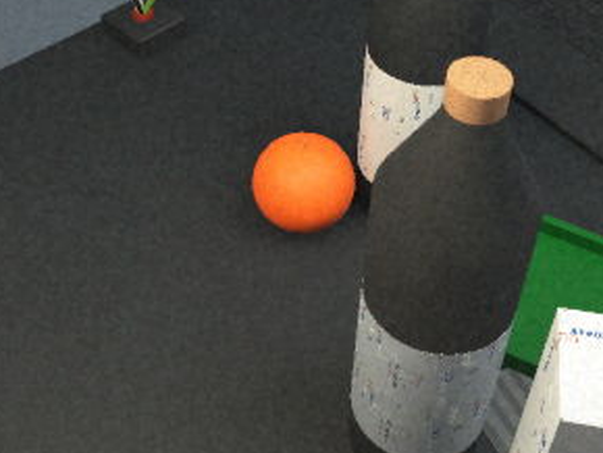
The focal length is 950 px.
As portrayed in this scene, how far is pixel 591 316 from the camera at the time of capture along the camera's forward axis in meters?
0.463

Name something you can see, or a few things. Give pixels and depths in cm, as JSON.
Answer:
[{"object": "bottle", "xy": [425, 7], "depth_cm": 61.0}]

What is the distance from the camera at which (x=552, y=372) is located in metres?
0.462

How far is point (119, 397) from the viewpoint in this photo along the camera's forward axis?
0.672 m

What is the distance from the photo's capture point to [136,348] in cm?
69.9

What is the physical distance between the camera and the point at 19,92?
87.9cm
